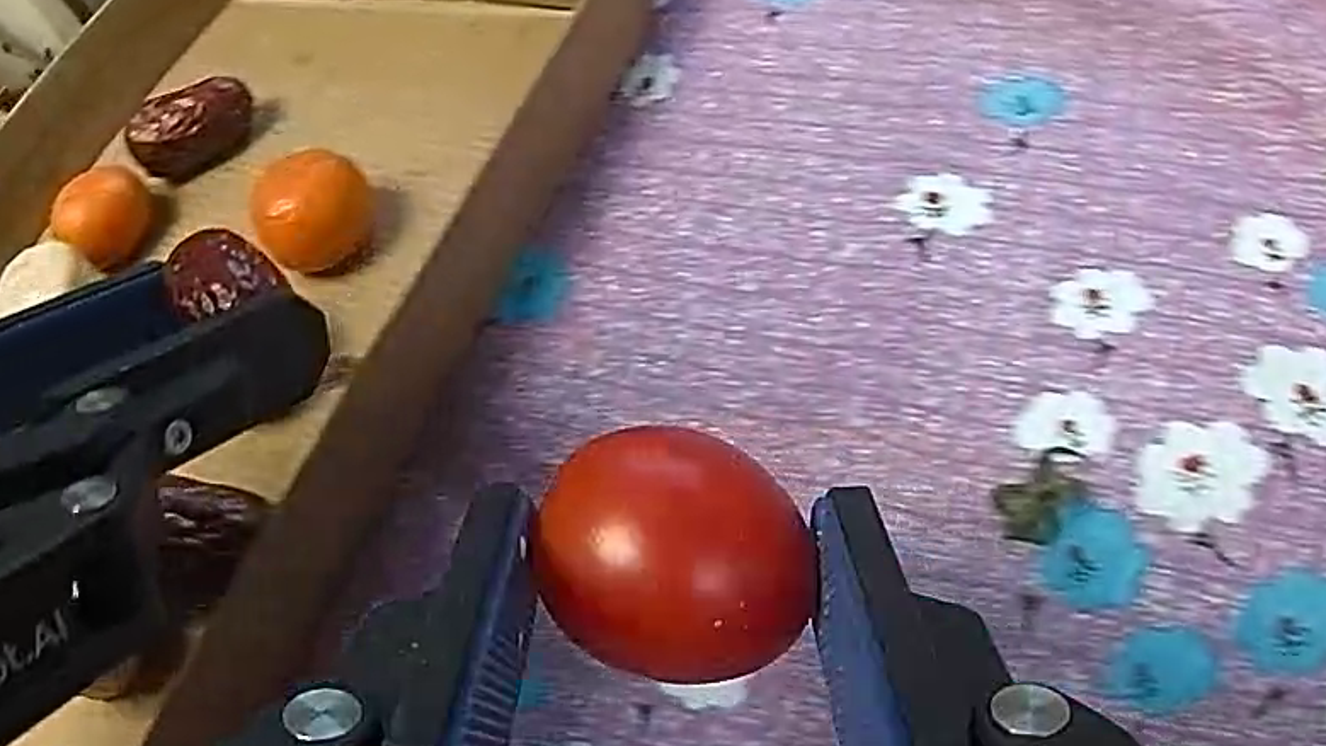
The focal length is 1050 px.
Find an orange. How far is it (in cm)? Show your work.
Position in the image: (312, 205)
Endpoints: (312, 149), (312, 273)
Size in pixels = 273 − 149 = 124 px
Real size ≈ 3.2 cm
Depth = focal length × real size ÷ size in pixels = 1050 × 3.2 ÷ 124 = 27.1 cm
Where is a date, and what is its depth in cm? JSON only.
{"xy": [189, 128], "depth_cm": 30.3}
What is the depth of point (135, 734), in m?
0.196
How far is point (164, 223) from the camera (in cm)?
30.6
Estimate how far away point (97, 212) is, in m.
0.284
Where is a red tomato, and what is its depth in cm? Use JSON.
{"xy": [671, 550], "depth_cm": 10.5}
